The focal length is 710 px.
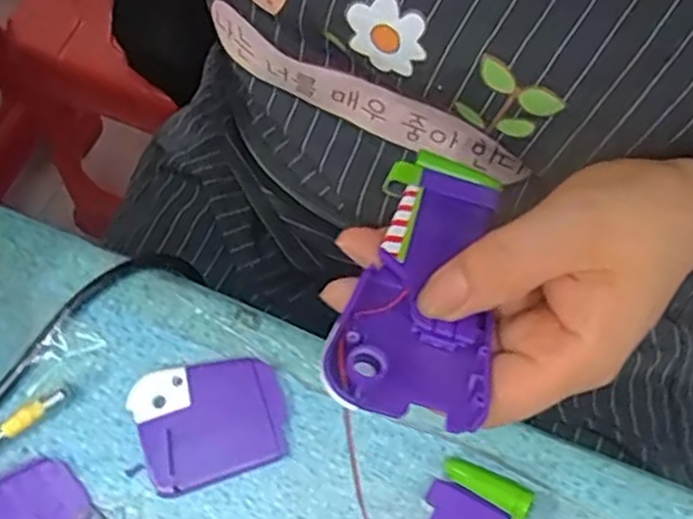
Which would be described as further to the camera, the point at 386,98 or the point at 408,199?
the point at 386,98

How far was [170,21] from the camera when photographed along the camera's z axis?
704 mm

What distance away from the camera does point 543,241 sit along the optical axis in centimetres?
22.6

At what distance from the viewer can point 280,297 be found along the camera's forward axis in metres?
0.490

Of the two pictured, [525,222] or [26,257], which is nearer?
[525,222]

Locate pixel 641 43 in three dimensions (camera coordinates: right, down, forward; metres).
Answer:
(0.102, -0.075, 0.246)

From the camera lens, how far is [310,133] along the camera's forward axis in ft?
1.165

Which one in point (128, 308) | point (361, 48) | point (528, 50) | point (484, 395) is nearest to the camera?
point (484, 395)

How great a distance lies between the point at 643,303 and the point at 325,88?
0.178m

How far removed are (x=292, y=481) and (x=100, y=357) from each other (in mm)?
101

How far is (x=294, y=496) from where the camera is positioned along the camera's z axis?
29.9 centimetres

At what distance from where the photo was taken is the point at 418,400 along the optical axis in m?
0.224

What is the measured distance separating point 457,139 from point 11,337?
22.1 centimetres

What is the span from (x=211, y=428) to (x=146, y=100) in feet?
1.999

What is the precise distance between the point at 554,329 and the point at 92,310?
205 mm

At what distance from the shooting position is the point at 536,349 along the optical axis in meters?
0.228

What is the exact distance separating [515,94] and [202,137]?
0.931 feet

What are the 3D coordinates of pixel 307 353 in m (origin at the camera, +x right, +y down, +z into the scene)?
(-0.018, 0.042, 0.323)

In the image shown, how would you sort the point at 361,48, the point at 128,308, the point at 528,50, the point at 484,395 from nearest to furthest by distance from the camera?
the point at 484,395
the point at 528,50
the point at 361,48
the point at 128,308

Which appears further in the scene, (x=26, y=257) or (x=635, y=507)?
(x=26, y=257)

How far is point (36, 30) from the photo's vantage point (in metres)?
0.738

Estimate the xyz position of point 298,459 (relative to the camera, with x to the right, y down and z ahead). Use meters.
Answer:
(-0.020, 0.085, 0.305)

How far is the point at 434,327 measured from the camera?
0.772ft
